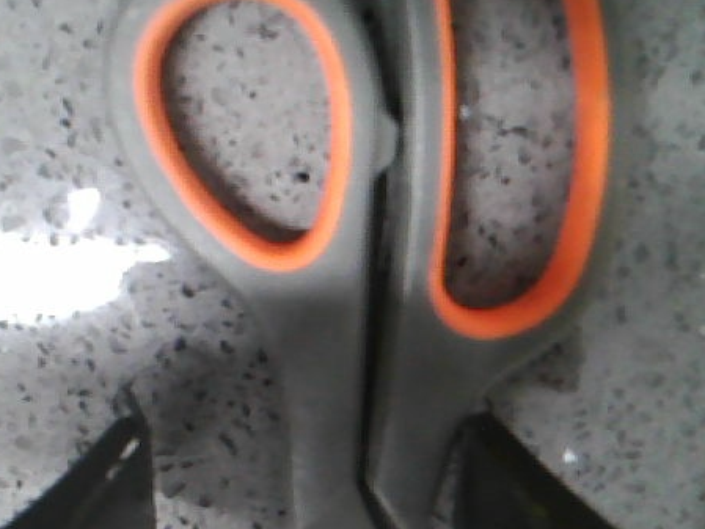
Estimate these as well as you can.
[request] Find the distance between the spot at column 300, row 380 and the camera. Tell me briefly.
[reply] It's roughly 12.1 cm from the lens.
[request] What's the z-distance of the spot at column 685, row 175 from the camera? Tell me briefly.
[reply] 12.9 cm or so.
[request] Depth reading at the spot at column 661, row 52? Tell me briefly.
[reply] Maybe 12.5 cm.
